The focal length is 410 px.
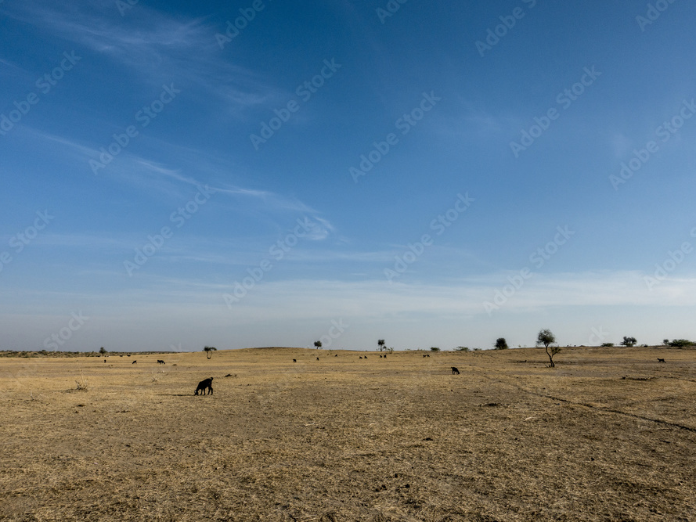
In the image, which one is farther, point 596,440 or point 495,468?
point 596,440

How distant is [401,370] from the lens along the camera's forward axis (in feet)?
143

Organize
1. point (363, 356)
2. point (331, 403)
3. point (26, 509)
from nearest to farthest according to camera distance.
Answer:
point (26, 509) → point (331, 403) → point (363, 356)

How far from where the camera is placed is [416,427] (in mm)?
14314

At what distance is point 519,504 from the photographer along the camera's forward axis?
750cm

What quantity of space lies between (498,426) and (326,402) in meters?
8.99

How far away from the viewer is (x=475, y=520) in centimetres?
684

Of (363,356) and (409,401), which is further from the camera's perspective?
(363,356)

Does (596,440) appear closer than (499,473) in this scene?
No

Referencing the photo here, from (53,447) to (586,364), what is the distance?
53.4 meters

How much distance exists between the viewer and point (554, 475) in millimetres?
9070

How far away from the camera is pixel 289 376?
118 ft

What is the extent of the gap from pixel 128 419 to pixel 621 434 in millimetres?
17745

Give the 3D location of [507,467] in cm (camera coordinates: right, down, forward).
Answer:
(376, 491, 962)

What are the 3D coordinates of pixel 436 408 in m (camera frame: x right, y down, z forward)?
(4.04, 6.81, 18.60)

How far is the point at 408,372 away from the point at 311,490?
33.2 m

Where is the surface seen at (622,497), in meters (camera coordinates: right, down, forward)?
(5.26, 4.56, 7.85)

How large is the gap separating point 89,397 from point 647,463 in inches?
979

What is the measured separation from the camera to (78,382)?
29.2 m

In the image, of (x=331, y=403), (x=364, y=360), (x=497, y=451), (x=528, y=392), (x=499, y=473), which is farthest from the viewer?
(x=364, y=360)

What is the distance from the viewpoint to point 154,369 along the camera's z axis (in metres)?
48.2

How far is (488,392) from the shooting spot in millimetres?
24164

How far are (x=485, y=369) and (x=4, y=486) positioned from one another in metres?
42.2
